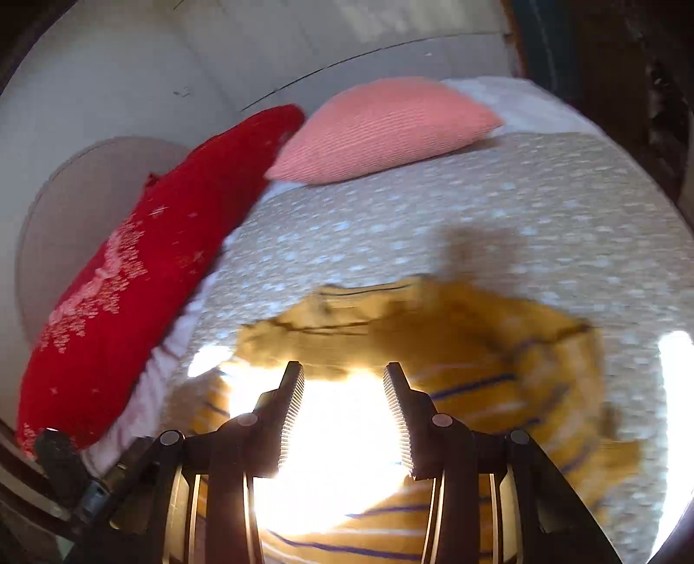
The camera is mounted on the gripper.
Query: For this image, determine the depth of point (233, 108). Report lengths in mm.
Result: Looks like 1673 mm.
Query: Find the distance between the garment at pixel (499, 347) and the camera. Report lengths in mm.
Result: The depth is 185 mm.
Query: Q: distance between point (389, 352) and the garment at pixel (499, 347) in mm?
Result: Close to 93 mm.
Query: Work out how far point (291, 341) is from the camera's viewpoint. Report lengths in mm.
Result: I'd say 266 mm.
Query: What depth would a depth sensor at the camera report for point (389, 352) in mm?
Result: Its depth is about 217 mm.
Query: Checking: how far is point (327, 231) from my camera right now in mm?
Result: Roughly 396 mm.
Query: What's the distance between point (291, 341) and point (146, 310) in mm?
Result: Roughly 329 mm.
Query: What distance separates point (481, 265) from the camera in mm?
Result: Around 255 mm.
